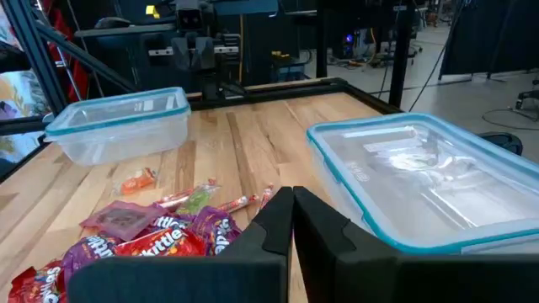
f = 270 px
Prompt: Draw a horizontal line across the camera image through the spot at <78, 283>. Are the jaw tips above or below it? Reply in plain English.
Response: The jaw tips appear above the spot at <78, 283> in the camera image.

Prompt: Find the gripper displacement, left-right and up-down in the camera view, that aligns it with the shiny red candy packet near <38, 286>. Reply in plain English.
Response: Aiming the tool tip at the shiny red candy packet near <38, 286> without moving forward requires 23.2 centimetres to the left and 15.6 centimetres down.

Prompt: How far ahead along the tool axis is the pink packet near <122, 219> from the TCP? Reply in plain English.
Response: The axial distance from the jaws to the pink packet near <122, 219> is 19.2 centimetres.

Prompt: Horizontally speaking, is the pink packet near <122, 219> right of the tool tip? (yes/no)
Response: No

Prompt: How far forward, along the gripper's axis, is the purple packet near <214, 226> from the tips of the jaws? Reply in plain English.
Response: The forward offset of the purple packet near <214, 226> from the gripper's fingertips along the gripper's axis is 16.3 centimetres.

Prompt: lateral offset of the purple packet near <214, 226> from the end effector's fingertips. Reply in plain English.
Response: To line the gripper up with the purple packet near <214, 226>, it needs to move 7.2 centimetres to the left.

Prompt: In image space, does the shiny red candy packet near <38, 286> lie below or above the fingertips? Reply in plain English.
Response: In the shot, the shiny red candy packet near <38, 286> is below the fingertips.

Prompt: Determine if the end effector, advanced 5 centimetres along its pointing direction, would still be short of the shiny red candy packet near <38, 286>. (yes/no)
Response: Yes

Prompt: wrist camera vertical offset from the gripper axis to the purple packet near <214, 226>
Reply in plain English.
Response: In the gripper frame, the vertical correction needed to align with the purple packet near <214, 226> is 13.0 centimetres down.

